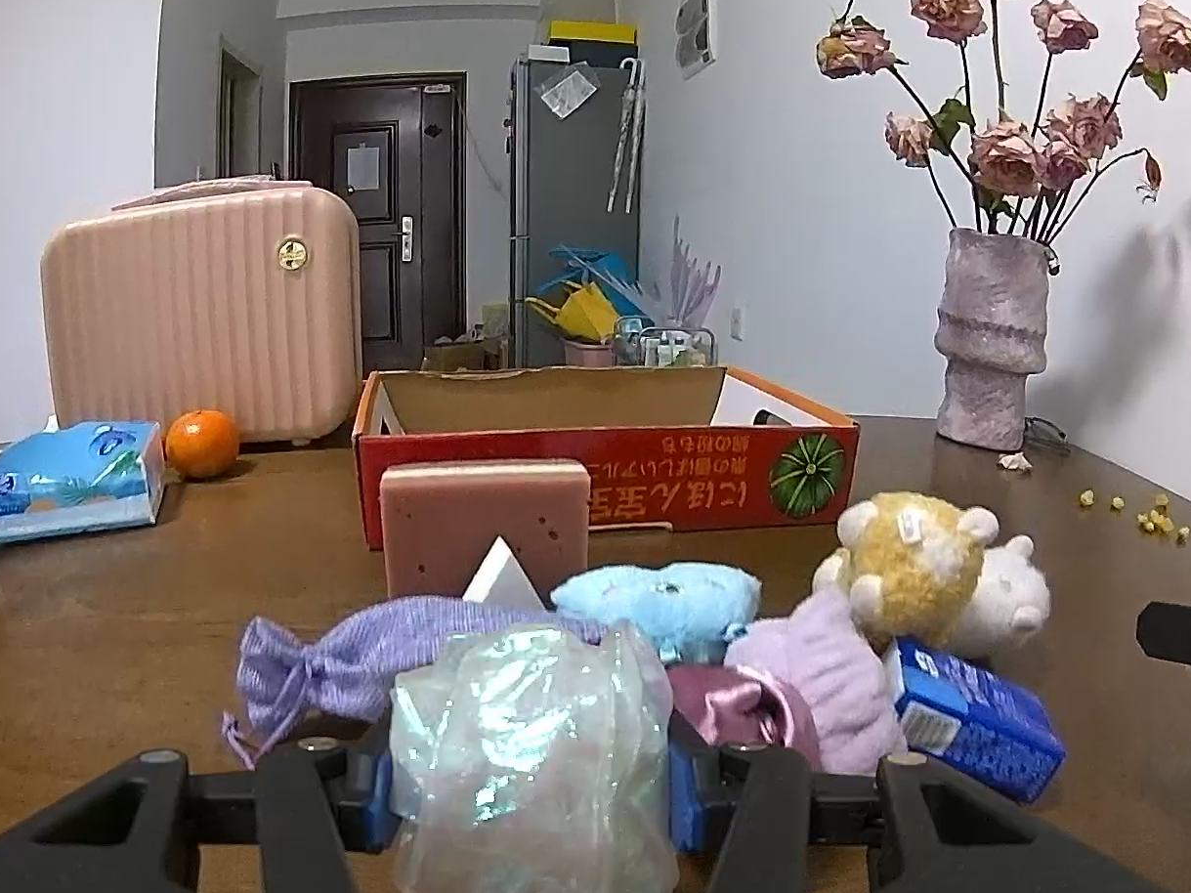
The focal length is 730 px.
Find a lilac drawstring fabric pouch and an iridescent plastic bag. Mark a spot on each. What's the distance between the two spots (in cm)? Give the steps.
Lilac drawstring fabric pouch: pixel (347, 671), depth ≈ 23.3 cm
Iridescent plastic bag: pixel (531, 790), depth ≈ 11.1 cm
Gap in the image plane ≈ 6.2 cm
Depth gap = 23.3 − 11.1 = 12.2 cm
Distance = √(gap in the image plane² + depth gap²) = √(6.2² + 12.2²) = 13.7 cm
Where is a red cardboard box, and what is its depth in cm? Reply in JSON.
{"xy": [711, 446], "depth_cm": 43.2}
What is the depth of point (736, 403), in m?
0.625
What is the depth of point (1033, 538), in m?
0.456
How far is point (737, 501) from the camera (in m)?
0.452
